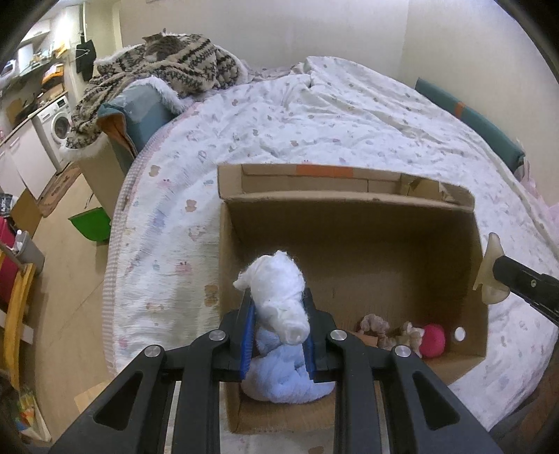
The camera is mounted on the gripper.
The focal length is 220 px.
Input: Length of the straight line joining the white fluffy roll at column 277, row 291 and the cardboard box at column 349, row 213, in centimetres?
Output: 11.5 cm
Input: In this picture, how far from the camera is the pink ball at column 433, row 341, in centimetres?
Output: 19.3 cm
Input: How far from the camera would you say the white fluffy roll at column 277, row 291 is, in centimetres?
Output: 10.2 cm
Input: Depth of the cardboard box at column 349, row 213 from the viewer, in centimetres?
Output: 18.4 cm
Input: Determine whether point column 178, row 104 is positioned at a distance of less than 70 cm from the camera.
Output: yes
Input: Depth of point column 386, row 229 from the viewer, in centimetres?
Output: 22.4 cm
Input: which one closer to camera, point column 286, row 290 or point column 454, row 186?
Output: point column 286, row 290
